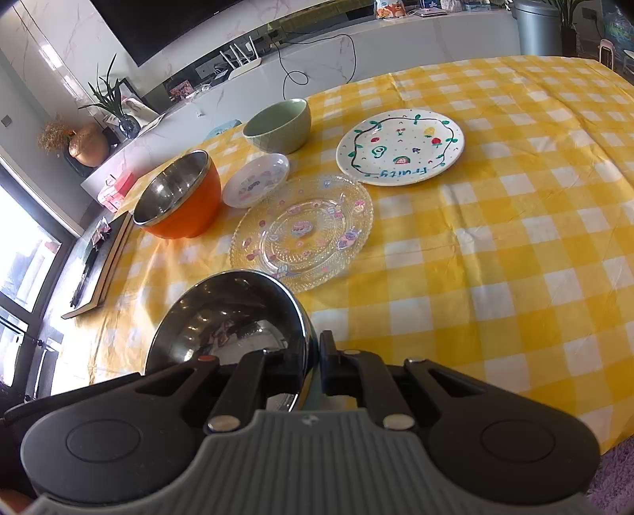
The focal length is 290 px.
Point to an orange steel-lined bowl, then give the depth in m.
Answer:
[182,202], 0.294 m

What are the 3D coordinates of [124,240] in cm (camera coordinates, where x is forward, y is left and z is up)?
(44.7, 33.2, 4.6)

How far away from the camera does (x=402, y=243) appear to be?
0.773 ft

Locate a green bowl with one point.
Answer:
(279, 124)

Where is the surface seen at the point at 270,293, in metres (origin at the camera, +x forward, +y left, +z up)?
(0.163, 0.023, -0.015)

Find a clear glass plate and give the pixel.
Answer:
[305, 230]

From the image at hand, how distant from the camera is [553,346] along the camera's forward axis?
142 millimetres

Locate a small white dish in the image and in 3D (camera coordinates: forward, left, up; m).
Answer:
[255,180], at (0.369, 0.074, 0.113)

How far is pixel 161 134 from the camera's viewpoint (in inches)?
59.24

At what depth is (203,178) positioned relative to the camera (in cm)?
30.5

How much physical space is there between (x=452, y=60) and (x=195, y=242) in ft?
4.99

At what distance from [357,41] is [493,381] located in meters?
1.48

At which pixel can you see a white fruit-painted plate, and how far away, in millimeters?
(400, 147), 294 millimeters

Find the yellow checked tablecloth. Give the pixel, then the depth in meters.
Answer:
[495,258], 0.195 meters

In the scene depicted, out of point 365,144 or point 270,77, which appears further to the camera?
point 270,77

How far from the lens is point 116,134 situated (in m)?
1.67

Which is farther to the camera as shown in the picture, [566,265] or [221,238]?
[221,238]

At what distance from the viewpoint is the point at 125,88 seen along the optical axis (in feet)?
4.57

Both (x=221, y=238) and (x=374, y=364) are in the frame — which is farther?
(x=221, y=238)

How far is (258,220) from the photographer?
12.19 inches

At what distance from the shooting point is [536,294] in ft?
0.55

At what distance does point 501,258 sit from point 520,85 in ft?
1.07

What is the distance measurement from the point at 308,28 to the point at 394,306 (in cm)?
169.7
